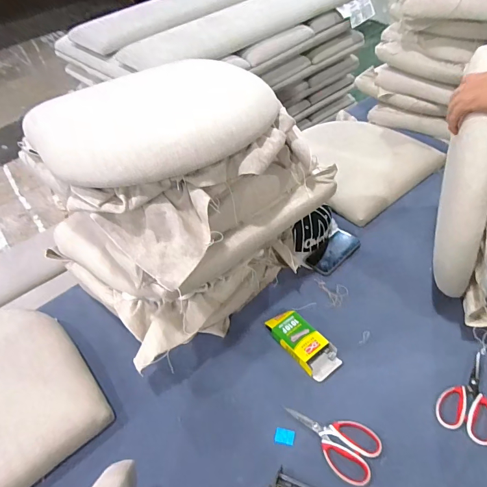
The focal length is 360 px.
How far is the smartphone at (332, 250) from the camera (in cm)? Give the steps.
Edges: (314, 271), (353, 235)
True size across the view ~ 15.1 cm
Size in the image = sqrt((353 - 314)**2 + (271 - 235)**2) = 53 px
Distance = focal length * true size / size in the image = 360 * 15.1 / 53 = 102.6 cm
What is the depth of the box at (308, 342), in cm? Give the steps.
Edges: (277, 315), (332, 374)
True size across the view ~ 18.4 cm
Size in the image = sqrt((332 - 277)**2 + (374 - 315)**2) = 81 px
Distance = focal length * true size / size in the image = 360 * 18.4 / 81 = 81.8 cm
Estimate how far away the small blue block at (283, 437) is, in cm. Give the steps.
Edges: (274, 434), (294, 438)
True size across the view ~ 4.1 cm
Size in the image = sqrt((294 - 274)**2 + (438 - 434)**2) = 20 px
Distance = focal length * true size / size in the image = 360 * 4.1 / 20 = 73.8 cm
